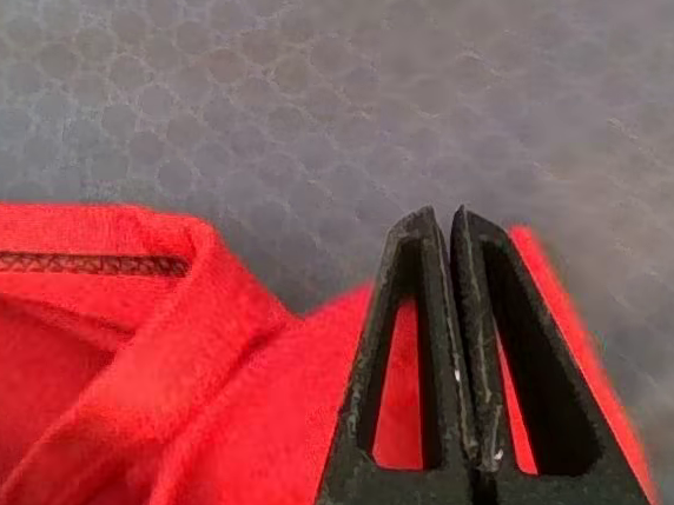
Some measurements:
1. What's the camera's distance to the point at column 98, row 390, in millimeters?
~126 mm
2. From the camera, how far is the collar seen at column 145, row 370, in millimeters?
~125 mm
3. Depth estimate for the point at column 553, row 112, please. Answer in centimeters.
~14.4 cm
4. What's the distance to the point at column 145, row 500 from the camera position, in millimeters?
~133 mm
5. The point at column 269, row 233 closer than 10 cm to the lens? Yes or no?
no
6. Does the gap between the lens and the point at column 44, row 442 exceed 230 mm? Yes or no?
no
